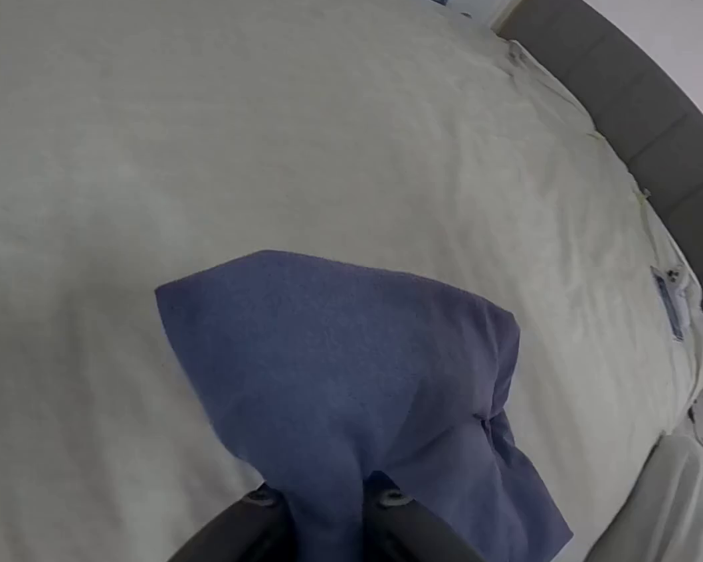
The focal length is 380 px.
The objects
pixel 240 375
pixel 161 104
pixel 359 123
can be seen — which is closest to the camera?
pixel 240 375

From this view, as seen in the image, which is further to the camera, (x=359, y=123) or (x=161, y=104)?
(x=359, y=123)

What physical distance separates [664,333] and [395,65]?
629 mm

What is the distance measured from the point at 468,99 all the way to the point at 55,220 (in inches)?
21.93

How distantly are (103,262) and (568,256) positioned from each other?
0.49 m

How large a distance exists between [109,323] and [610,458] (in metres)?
0.46

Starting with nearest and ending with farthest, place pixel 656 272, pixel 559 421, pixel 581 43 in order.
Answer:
pixel 559 421 < pixel 656 272 < pixel 581 43

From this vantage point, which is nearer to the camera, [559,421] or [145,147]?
[145,147]

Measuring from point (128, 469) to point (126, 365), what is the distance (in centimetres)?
5.2

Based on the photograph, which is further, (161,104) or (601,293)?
(601,293)

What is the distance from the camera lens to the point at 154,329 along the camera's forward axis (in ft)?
0.58

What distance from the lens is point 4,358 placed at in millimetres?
132

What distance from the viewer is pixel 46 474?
119 mm

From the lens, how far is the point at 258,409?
0.360 feet

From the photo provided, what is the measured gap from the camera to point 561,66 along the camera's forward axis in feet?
2.86

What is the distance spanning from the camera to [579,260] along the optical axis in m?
0.45

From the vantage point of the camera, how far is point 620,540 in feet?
0.98

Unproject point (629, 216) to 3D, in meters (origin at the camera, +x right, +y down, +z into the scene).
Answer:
(0.585, -0.145, 0.652)

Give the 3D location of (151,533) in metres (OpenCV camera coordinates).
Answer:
(-0.091, 0.115, 0.130)

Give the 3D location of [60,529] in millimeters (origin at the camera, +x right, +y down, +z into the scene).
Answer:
(-132, 111, 110)

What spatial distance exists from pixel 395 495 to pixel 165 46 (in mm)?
404

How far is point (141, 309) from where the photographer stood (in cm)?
18.0

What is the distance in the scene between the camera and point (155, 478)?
14.4 centimetres
